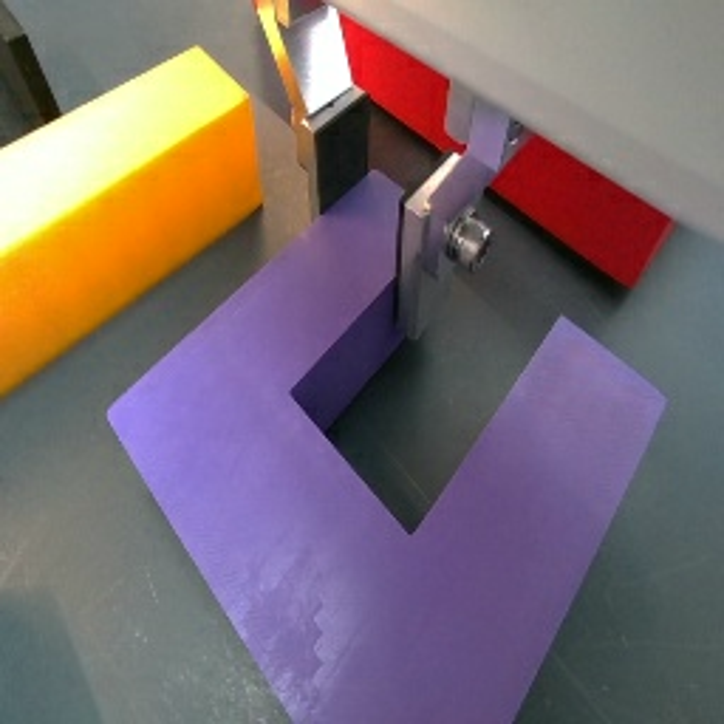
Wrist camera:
Input: From this vantage point, how far off is the point at [120, 137]?
Output: 14.6cm
Input: For the point at [284, 451] and the point at [26, 400], which is farther from the camera?
Output: the point at [26, 400]
Input: closest to cam between the point at [448, 646] and the point at [326, 52]?
Output: the point at [448, 646]
Input: Can you tell me which is farther away, the point at [72, 439] or the point at [405, 91]?
Output: the point at [405, 91]
Input: Compute the norm of the vector from the point at [72, 439] to the point at [284, 451].
Output: 7.6cm
